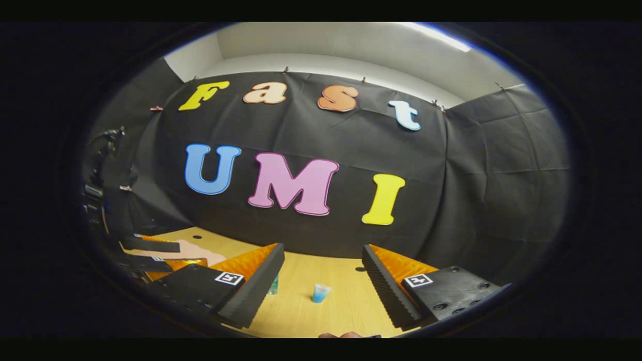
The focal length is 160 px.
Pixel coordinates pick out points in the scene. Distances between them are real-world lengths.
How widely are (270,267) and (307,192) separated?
23.51 inches

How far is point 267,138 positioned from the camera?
0.685 metres

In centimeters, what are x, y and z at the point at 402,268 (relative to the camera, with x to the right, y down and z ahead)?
(5.8, 6.9, 8.1)

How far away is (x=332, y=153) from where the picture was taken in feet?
2.294

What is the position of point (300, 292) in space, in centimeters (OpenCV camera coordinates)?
(-7.6, 44.9, 41.1)

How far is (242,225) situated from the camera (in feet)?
2.268

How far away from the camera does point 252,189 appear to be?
68.9 centimetres

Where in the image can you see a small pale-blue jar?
[320,293]

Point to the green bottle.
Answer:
[273, 286]

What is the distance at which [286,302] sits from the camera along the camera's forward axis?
0.332m

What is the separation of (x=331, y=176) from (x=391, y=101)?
0.616 meters

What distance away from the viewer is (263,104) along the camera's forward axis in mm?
688

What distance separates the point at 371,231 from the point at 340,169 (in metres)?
0.375

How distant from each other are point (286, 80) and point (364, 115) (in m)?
0.505

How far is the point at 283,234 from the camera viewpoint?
2.292 ft

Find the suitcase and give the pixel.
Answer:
(196, 251)

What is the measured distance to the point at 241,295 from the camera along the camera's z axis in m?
0.048
